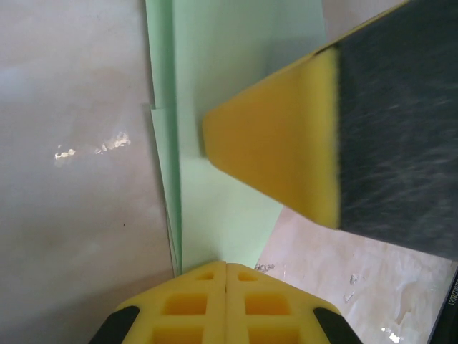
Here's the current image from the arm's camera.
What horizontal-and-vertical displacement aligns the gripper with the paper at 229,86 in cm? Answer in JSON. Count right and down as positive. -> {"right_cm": 0.1, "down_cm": -5.7}
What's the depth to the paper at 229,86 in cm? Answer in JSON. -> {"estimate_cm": 9.6}
